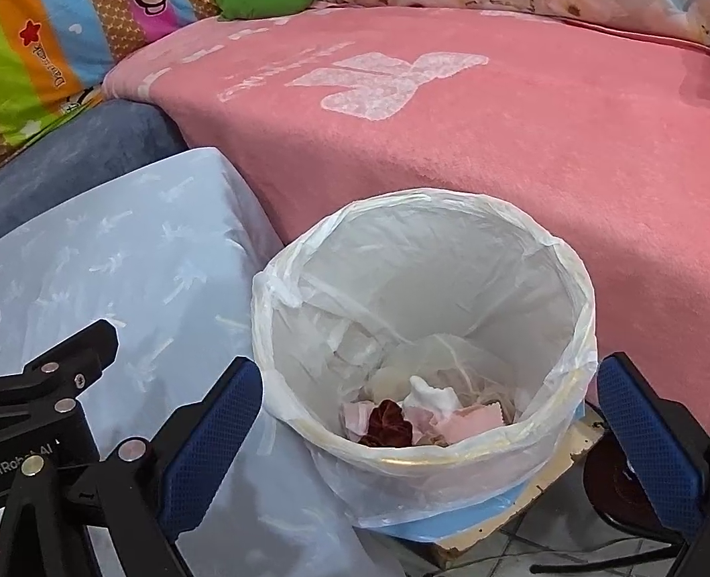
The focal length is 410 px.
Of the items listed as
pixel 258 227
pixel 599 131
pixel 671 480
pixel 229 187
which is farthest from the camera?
pixel 258 227

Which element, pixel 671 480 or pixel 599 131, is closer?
pixel 671 480

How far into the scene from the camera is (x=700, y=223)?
0.842 feet

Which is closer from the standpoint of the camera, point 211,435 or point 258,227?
point 211,435

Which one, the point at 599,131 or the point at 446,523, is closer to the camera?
the point at 446,523

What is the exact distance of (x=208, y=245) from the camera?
391 mm

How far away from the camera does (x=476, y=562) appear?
28.63 inches

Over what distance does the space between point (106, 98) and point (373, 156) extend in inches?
39.99

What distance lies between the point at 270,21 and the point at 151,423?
1.089 metres

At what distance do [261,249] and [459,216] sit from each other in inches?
10.24

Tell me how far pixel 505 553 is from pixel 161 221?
88.3 cm

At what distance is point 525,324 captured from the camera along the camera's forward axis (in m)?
0.362

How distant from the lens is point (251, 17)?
3.506ft

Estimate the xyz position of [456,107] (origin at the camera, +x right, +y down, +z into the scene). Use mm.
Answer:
(112, -209, 437)

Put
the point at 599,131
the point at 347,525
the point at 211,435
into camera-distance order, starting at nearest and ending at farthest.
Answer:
the point at 211,435 → the point at 347,525 → the point at 599,131

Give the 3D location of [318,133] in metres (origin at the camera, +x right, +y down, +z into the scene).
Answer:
(-0.046, -0.175, 0.454)

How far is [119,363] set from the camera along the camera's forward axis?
30.0cm

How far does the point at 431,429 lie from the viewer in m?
0.381

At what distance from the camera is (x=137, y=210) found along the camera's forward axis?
46.6 centimetres

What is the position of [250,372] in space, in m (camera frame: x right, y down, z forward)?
(-0.029, 0.023, 0.109)

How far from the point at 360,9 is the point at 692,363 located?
111.4 cm

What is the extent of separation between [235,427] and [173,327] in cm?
25.3

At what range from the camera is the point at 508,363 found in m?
0.407
